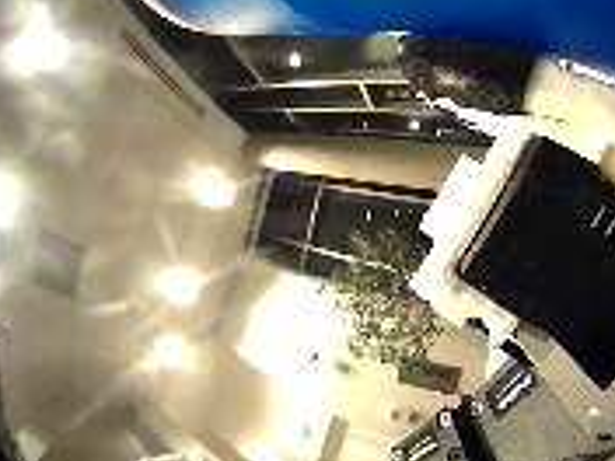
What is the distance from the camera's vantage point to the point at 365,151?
3.021m

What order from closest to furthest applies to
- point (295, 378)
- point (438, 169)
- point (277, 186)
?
point (438, 169) → point (295, 378) → point (277, 186)

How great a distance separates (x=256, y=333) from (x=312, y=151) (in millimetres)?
2774

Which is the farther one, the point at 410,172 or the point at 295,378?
the point at 295,378

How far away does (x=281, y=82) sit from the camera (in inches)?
114.68

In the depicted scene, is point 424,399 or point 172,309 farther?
point 172,309

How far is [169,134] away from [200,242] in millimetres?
1590

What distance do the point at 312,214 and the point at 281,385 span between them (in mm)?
2569

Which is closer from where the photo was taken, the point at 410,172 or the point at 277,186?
the point at 410,172

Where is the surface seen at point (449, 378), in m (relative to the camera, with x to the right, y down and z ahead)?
(1.488, 1.846, 2.710)

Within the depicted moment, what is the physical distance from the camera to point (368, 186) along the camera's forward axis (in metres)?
3.887

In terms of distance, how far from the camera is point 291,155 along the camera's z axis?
12.099ft

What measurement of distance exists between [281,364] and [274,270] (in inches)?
55.40

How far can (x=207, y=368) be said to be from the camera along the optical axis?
168.37 inches

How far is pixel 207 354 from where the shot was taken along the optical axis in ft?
14.267

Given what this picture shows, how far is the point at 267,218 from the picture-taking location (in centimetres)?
483.9

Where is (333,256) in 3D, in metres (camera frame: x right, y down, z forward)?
(0.372, 0.392, 4.036)

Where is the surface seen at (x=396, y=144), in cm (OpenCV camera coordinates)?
(97.3, -95.7, 278.0)

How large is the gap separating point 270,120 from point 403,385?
4.076 meters

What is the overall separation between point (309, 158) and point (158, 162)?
1.982 meters

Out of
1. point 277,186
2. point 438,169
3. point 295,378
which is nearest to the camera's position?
point 438,169

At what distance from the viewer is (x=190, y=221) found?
3.924m

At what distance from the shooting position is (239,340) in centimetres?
420.8
